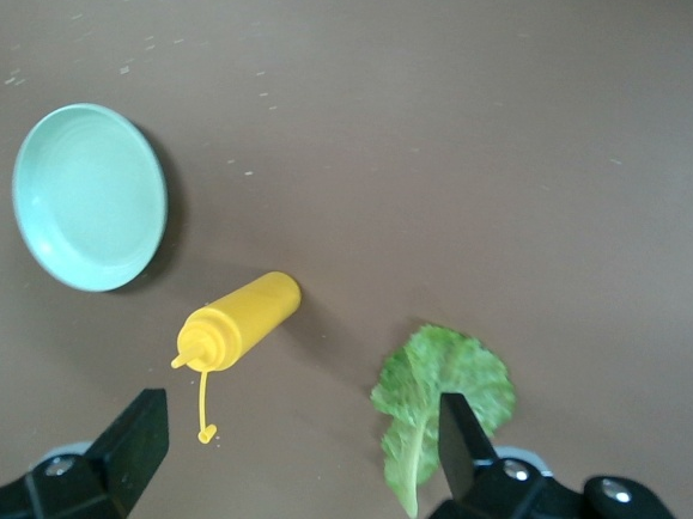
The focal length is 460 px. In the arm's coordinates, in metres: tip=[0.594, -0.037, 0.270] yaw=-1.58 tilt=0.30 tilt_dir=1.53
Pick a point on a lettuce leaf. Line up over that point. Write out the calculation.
Lettuce leaf: pixel (439, 360)
Spot straight below the gripper: (413, 267)
Gap right in the picture ~ 0.026 m
Gap up in the picture ~ -0.079 m
Picture right, in the arm's axes = (cos(yaw), sin(yaw)) = (cos(-1.58), sin(-1.58)) = (-0.009, -1.000)
Picture up, in the arm's axes = (-sin(yaw), cos(yaw)) = (1.000, -0.009)
Move = gap right * picture right + gap up * picture up = 0.026 * (-0.009, -1.000) + (-0.079) * (1.000, -0.009) = (-0.079, -0.025) m
Goal = tip + move = (0.594, -0.037) + (-0.079, -0.025) = (0.515, -0.062) m
Length of the move = sqrt((-0.079)**2 + (-0.025)**2) = 0.083 m
Lined up already (within 0.02 m)? 0.083 >= 0.02, so no
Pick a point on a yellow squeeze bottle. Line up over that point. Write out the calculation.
Yellow squeeze bottle: pixel (224, 328)
Spot straight below the gripper: (413, 267)
Gap right in the picture ~ -0.114 m
Gap up in the picture ~ -0.023 m
Picture right, in the arm's axes = (cos(yaw), sin(yaw)) = (cos(-1.58), sin(-1.58)) = (-0.009, -1.000)
Picture up, in the arm's axes = (-sin(yaw), cos(yaw)) = (1.000, -0.009)
Move = gap right * picture right + gap up * picture up = -0.114 * (-0.009, -1.000) + (-0.023) * (1.000, -0.009) = (-0.022, 0.114) m
Goal = tip + move = (0.594, -0.037) + (-0.022, 0.114) = (0.572, 0.077) m
Length of the move = sqrt((-0.022)**2 + 0.114**2) = 0.116 m
Lined up already (within 0.02 m)? 0.116 >= 0.02, so no
